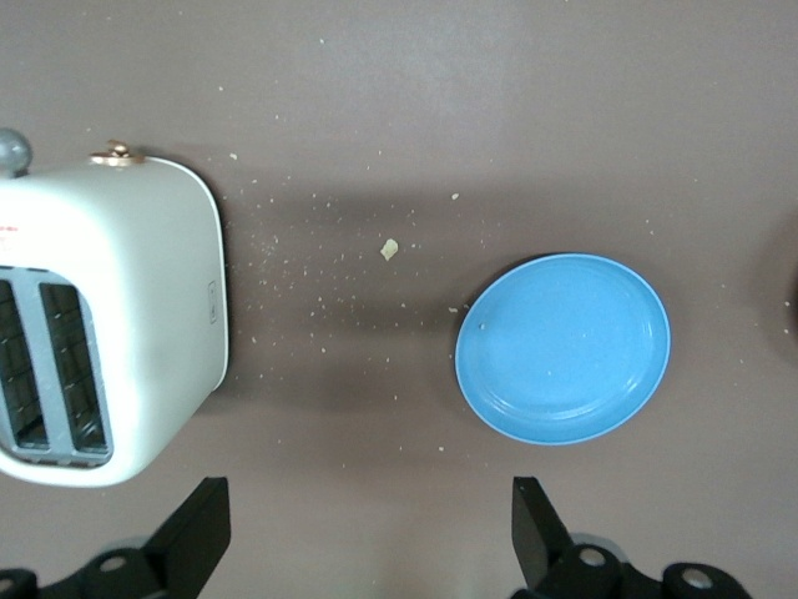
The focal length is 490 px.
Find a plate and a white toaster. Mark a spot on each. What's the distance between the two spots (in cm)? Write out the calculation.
Plate: pixel (564, 343), depth ≈ 46.2 cm
White toaster: pixel (115, 308), depth ≈ 29.8 cm
Offset in the image plane ≈ 33.5 cm
Depth offset = 46.2 − 29.8 = 16.4 cm
Straight-line distance = √(offset in the image plane² + depth offset²) = √(33.5² + 16.4²) = 37.3 cm
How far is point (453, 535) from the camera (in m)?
0.561
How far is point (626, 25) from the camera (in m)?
0.372
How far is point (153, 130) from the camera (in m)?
0.410
